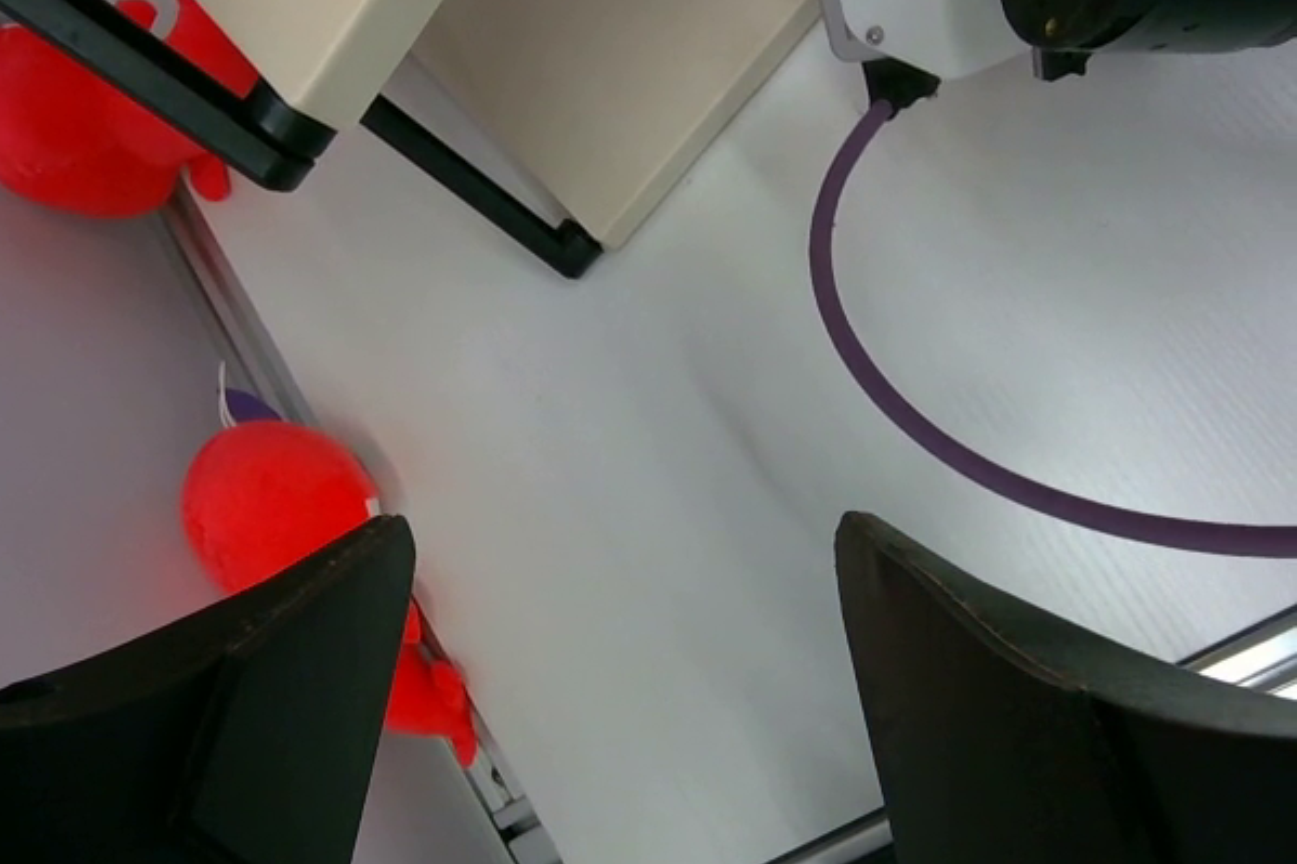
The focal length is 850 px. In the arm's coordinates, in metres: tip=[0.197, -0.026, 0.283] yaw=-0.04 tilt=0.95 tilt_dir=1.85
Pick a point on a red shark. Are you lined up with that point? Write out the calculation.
Red shark: at (269, 505)
Where the gripper would land if lowered vertically: (859, 474)
Gap right in the image: about -0.283 m
Gap up in the image: about -0.016 m
Image right, in the arm's axes = (cos(yaw), sin(yaw)) = (cos(-0.04), sin(-0.04)) = (0.999, -0.040)
Image up, in the arm's axes = (-sin(yaw), cos(yaw)) = (0.040, 0.999)
Move = gap right * image right + gap up * image up = -0.283 * (0.999, -0.040) + (-0.016) * (0.040, 0.999) = (-0.283, -0.005) m
Target = tip + move = (0.197, -0.026) + (-0.283, -0.005) = (-0.086, -0.031) m
Length of the move = sqrt((-0.283)^2 + (-0.005)^2) = 0.283 m
Lined up (within 0.02 m)? 0.283 >= 0.02, so no
